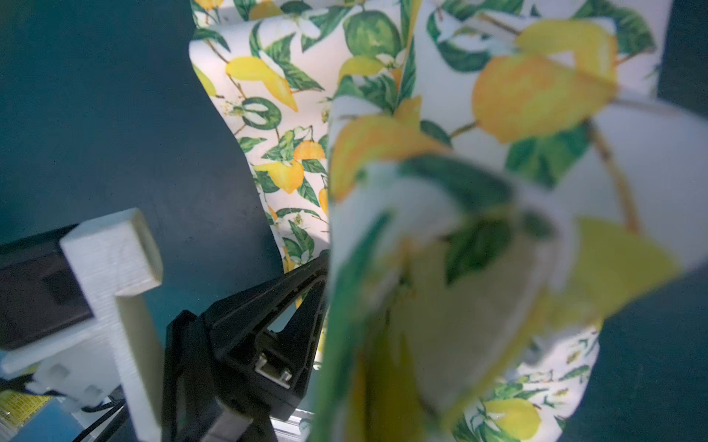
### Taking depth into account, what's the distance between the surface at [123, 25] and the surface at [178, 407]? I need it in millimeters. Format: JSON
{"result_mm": 187}

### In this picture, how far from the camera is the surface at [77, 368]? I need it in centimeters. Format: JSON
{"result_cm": 9}

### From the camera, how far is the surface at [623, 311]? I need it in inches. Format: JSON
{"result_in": 6}

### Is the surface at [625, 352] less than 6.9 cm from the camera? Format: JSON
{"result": false}

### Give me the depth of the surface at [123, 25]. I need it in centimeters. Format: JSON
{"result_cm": 14}

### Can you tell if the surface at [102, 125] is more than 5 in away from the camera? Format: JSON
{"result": true}

